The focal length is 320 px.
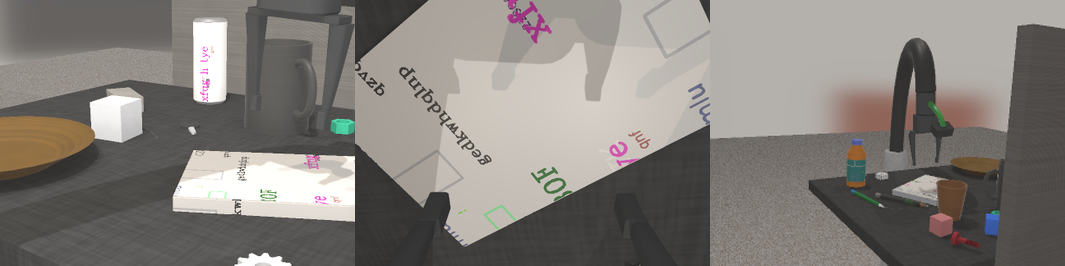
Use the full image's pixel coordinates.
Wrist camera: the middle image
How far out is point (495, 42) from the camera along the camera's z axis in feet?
0.513

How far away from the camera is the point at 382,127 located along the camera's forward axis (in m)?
0.183

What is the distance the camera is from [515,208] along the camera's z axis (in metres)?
0.204

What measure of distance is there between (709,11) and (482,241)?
20.4cm

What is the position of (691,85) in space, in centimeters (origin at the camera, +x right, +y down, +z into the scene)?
(7.9, -2.3, 16.0)

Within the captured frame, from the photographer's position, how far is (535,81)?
16.4 cm

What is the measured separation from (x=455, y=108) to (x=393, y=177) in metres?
0.064

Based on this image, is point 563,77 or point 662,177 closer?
point 563,77

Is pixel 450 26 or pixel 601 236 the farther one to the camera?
pixel 601 236

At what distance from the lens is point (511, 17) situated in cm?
15.1

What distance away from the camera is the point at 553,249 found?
23.8 cm

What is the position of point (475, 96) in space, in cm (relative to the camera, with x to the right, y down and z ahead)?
(-3.0, -1.9, 17.0)

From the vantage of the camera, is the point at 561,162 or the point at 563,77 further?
the point at 561,162

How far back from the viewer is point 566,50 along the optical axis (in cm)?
15.6

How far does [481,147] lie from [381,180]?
8.4cm

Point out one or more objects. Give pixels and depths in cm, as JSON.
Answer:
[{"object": "book", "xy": [529, 99], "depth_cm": 16.9}]

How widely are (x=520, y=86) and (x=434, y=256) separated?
0.531 feet

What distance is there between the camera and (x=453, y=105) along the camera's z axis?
0.174 metres
